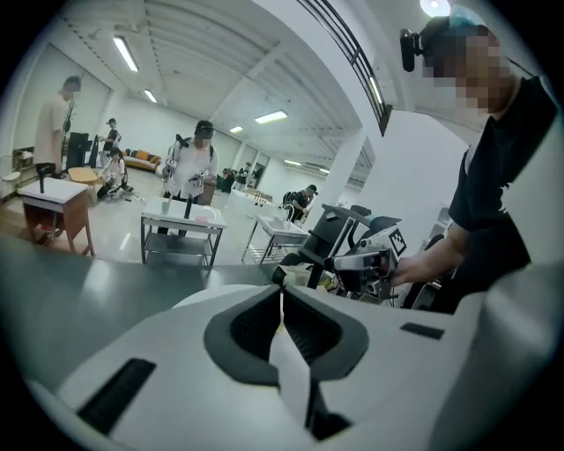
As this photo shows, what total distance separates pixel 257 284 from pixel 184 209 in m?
1.006

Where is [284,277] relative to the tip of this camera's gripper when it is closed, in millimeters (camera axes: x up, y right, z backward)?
(-310, 6, -758)

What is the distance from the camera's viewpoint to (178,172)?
1.145 m

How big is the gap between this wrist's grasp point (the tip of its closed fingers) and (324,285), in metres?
0.859

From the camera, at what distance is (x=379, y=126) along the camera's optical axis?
6.845ft

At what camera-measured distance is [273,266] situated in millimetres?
1704

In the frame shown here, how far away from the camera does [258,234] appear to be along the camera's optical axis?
9.975ft

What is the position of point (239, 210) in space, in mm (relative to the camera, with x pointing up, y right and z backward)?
(384, -1280, -3859)

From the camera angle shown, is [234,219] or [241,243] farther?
[234,219]

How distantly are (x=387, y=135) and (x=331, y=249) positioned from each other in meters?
2.789

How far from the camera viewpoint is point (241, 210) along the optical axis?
3906 mm

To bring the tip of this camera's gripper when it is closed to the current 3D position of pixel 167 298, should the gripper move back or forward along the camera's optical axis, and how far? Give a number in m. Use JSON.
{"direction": "forward", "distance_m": 0.597}

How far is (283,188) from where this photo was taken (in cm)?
566.4

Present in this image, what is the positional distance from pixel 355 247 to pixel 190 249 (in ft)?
4.918

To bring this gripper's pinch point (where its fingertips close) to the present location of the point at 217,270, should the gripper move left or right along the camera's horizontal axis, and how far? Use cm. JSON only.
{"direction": "left", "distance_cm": 65.1}

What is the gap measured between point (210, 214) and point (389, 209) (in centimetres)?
272.9

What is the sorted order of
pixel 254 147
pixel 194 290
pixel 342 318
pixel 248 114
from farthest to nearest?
pixel 254 147, pixel 248 114, pixel 194 290, pixel 342 318

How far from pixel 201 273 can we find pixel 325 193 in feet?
6.113

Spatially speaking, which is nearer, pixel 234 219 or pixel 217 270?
pixel 217 270

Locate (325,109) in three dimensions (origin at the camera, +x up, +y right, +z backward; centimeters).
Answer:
(201.2, 76.5, -185.3)

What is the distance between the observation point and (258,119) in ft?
8.496

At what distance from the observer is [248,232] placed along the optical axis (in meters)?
2.985

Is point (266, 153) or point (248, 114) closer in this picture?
point (248, 114)

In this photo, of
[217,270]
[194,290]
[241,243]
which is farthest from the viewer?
[241,243]

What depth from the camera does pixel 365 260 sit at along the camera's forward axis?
0.224 metres

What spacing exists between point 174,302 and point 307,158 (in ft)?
17.310

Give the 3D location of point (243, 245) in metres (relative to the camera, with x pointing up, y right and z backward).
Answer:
(-0.400, -0.711, -2.393)
